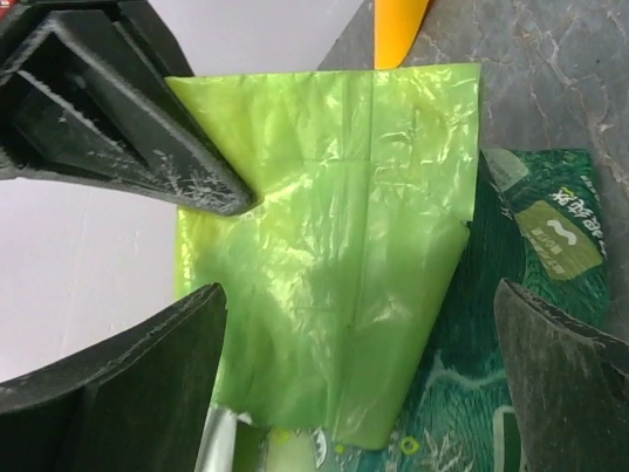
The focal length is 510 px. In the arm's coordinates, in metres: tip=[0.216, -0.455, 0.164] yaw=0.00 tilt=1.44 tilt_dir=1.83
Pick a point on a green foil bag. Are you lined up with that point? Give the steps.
Green foil bag: pixel (348, 145)
Going straight down, the gripper lands at: (423, 303)
Error right in the image ≈ -0.002 m
Error up in the image ≈ 0.051 m
Image right, in the arm's axes = (cos(yaw), sin(yaw)) = (cos(0.00), sin(0.00)) = (1.000, 0.000)
Image up, in the arm's axes = (-sin(yaw), cos(yaw)) = (0.000, 1.000)
Move = error right * image right + error up * image up = -0.002 * (1.000, 0.000) + 0.051 * (0.000, 1.000) = (-0.002, 0.051) m
Goal = tip + move = (0.216, -0.455) + (-0.002, 0.051) = (0.214, -0.404) m
Length of the move = sqrt((-0.002)^2 + 0.051^2) = 0.051 m
Lined up (within 0.02 m)? 0.051 >= 0.02, so no
